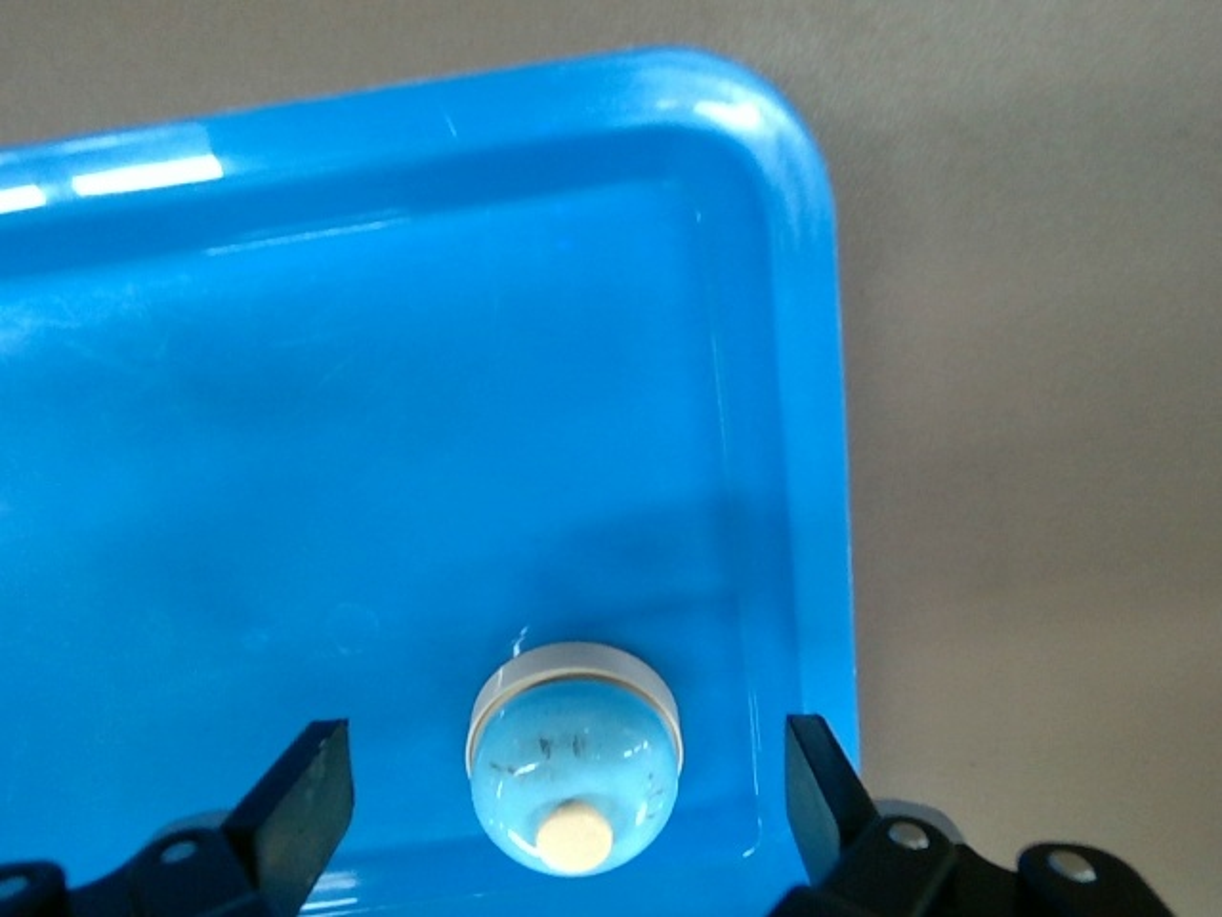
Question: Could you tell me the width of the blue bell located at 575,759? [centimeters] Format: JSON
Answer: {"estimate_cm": 6.0}

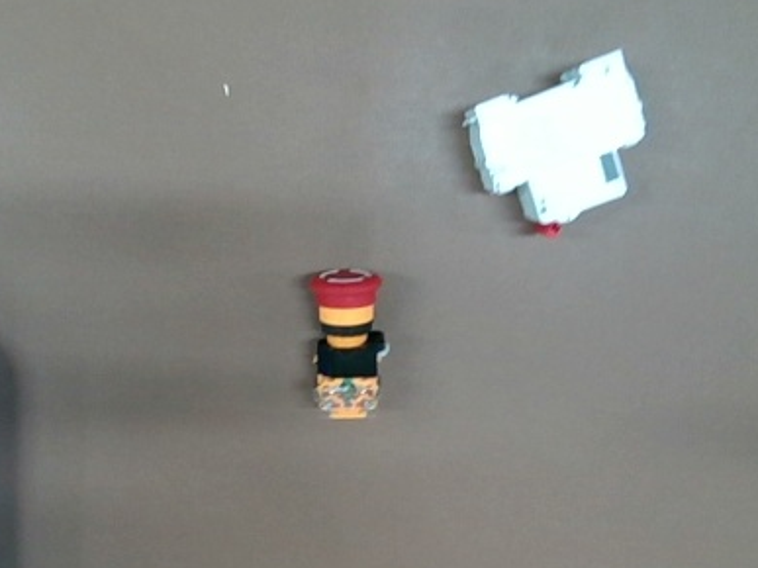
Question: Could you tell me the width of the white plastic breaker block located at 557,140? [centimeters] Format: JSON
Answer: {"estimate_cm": 8.3}

